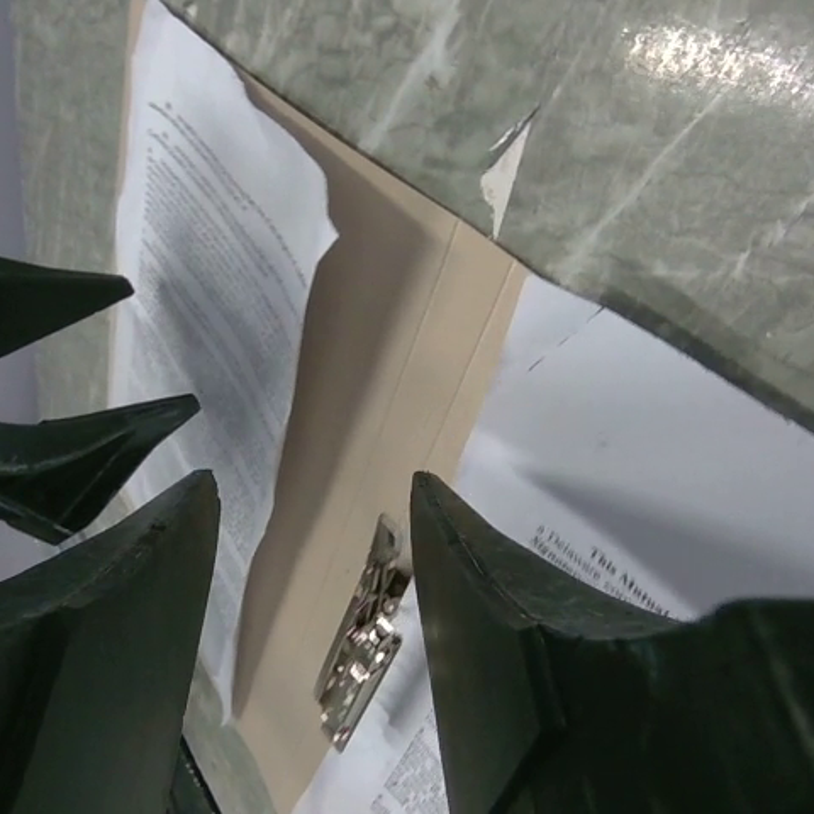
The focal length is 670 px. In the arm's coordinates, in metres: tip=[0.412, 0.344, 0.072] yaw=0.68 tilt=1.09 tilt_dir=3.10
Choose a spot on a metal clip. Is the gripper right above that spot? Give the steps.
Metal clip: pixel (365, 645)
Going straight down, the gripper lands at: (472, 446)
Gap right in the picture ~ -0.046 m
Gap up in the picture ~ -0.085 m
Picture right, in the arm's axes = (cos(yaw), sin(yaw)) = (cos(0.68), sin(0.68)) = (0.778, 0.629)
Picture up, in the arm's axes = (-sin(yaw), cos(yaw)) = (-0.629, 0.778)
Move = gap right * picture right + gap up * picture up = -0.046 * (0.778, 0.629) + (-0.085) * (-0.629, 0.778) = (0.018, -0.095) m
New position = tip + move = (0.412, 0.344) + (0.018, -0.095) = (0.430, 0.249) m
Distance to move = sqrt(0.018**2 + (-0.095)**2) = 0.097 m
Lined up (within 0.02 m)? 0.097 >= 0.02, so no
